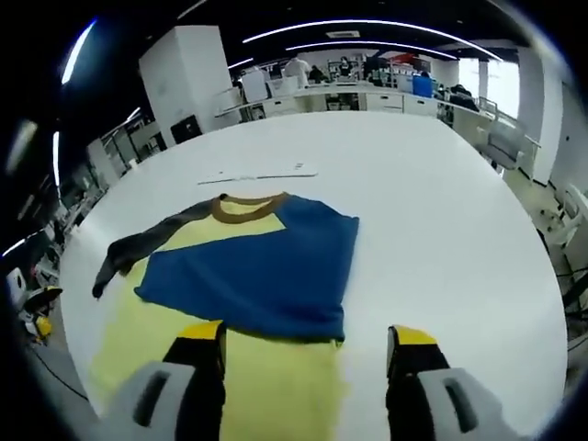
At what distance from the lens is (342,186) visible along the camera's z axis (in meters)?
0.29

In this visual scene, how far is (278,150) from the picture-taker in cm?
44.5

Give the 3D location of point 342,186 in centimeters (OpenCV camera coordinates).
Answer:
(6.3, -7.8, 29.7)

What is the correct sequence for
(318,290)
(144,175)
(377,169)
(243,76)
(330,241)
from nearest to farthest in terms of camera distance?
(318,290) → (330,241) → (377,169) → (144,175) → (243,76)

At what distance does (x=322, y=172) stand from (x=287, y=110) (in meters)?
2.00

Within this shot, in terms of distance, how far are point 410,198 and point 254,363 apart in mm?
283

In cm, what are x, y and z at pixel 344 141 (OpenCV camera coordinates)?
(10.1, -22.6, 42.2)

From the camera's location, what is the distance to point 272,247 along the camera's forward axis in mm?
219

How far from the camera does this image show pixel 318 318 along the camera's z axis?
0.497ft

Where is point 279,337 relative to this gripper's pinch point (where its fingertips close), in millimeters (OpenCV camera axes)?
(-31, 34, 24)

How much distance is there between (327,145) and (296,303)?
1.237ft

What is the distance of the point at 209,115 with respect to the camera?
6.740 ft

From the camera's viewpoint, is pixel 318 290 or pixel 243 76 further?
pixel 243 76

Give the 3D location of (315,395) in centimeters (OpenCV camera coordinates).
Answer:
(1.0, 12.3, 11.1)

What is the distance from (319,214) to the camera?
0.805 feet

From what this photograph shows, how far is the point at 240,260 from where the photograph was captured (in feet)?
0.70

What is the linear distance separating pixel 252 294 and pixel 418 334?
0.15 metres

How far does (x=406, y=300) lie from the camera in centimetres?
15.8

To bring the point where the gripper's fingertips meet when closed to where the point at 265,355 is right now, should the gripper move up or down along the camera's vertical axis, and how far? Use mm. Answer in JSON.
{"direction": "down", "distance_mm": 47}

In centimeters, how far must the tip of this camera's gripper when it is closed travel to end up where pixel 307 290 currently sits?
4.5

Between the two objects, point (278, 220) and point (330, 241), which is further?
point (278, 220)

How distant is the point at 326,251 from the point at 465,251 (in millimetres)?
175

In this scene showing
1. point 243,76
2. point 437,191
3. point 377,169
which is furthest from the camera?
point 243,76

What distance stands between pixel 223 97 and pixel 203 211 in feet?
8.18

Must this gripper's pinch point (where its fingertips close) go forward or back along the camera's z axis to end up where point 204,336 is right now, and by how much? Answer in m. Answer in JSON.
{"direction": "back", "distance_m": 0.047}

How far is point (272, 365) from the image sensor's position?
0.440 ft
